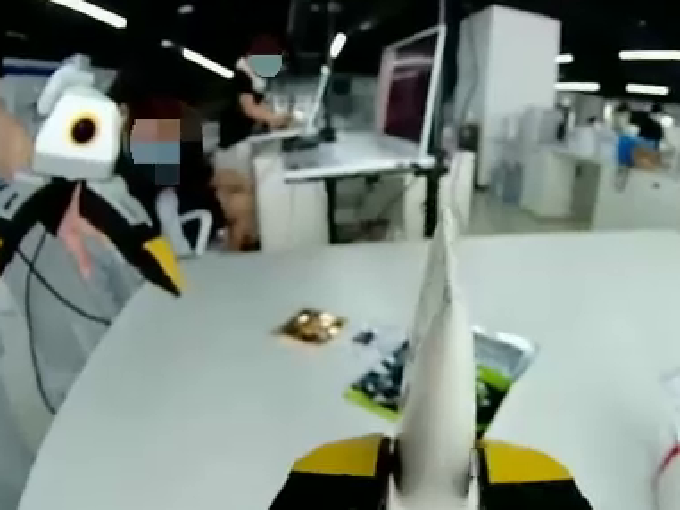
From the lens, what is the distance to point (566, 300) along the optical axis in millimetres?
413

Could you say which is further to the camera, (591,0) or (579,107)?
(579,107)

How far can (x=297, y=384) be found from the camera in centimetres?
31.1

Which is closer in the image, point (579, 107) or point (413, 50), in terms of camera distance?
point (413, 50)

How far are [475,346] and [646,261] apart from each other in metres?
0.468

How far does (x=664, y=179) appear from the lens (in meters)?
1.746

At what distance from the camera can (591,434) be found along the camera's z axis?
8.41 inches

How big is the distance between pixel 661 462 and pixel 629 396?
0.265 feet

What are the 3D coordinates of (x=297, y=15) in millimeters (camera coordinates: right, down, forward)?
(-214, -888, 1219)

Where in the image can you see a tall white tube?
[436,355]

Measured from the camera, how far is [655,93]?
3146 mm

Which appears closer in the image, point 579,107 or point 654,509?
point 654,509

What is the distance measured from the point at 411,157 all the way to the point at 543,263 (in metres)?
0.284

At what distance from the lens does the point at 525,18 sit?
11.291 feet

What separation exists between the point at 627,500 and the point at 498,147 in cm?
437.3

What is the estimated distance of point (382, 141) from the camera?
0.826 m

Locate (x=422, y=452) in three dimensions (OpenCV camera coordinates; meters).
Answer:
(0.019, 0.050, 0.086)

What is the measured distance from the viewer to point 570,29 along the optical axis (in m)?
3.581
